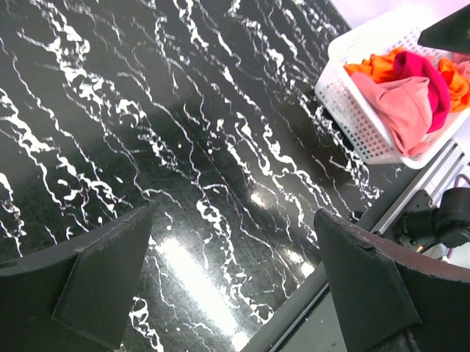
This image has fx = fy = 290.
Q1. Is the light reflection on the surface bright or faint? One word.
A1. Bright

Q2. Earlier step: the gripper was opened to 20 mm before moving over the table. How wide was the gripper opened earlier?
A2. The gripper was opened to 20 mm.

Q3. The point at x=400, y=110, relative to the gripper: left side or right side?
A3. right

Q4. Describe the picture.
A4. A black surface with white marble-like streaks is seen from above, with dark gripper fingers at the bottom and a white basket of orange, pink and magenta cloths at the upper right.

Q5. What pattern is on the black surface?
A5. It has wavy, broken white streaks that look like marble veins.

